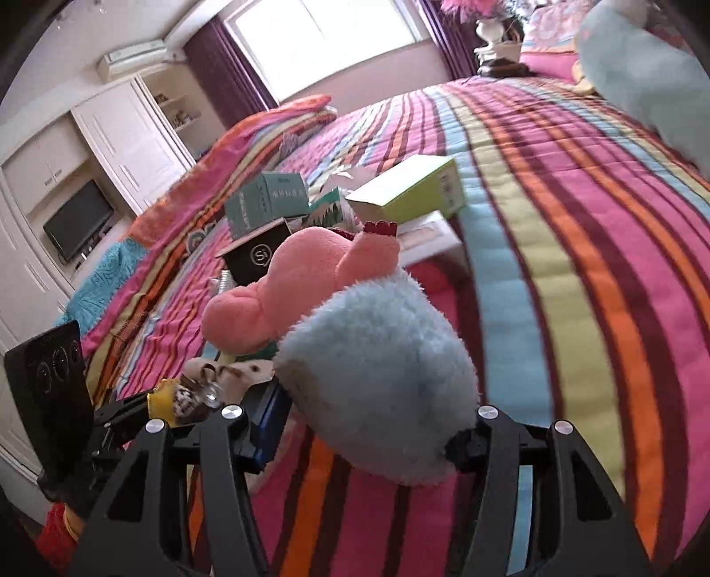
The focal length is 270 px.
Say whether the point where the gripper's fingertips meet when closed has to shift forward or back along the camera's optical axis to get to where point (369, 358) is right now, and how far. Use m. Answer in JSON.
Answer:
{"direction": "back", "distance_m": 0.050}

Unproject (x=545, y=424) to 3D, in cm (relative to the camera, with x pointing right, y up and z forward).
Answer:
(8.5, -6.1, 9.3)

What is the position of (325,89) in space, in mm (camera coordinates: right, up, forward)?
(-351, 2054, 2215)

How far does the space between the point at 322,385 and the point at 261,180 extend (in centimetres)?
20.3

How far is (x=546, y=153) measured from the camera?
0.236 m

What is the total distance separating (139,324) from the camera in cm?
44.2

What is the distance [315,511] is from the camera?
0.355 ft

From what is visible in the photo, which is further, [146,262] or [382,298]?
[146,262]

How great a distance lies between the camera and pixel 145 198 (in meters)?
1.645

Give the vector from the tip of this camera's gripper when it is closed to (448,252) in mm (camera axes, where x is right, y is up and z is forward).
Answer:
(53, 60, 29)

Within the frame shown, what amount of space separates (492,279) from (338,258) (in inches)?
4.36

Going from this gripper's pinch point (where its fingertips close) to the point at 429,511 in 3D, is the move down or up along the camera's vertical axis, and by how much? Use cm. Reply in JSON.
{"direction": "down", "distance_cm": 6.3}

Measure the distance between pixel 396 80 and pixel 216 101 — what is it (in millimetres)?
2024

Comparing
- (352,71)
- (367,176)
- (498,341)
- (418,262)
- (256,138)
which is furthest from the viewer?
(352,71)

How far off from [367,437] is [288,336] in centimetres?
4.4

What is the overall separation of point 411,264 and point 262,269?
0.122 meters

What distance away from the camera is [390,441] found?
3.23 inches

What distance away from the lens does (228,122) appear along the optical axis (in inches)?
96.20

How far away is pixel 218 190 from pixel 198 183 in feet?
0.272

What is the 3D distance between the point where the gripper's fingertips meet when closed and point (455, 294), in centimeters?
8.0

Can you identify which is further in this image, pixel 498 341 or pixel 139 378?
pixel 139 378

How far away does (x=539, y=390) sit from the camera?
0.104 meters

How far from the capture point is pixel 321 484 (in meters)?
0.120

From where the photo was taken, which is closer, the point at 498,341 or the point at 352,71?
the point at 498,341

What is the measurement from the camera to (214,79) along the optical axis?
2.043m

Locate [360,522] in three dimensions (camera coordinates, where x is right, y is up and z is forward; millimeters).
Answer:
(1, -112, 97)

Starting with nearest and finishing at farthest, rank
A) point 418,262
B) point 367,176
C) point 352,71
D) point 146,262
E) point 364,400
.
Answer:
point 364,400
point 418,262
point 367,176
point 146,262
point 352,71
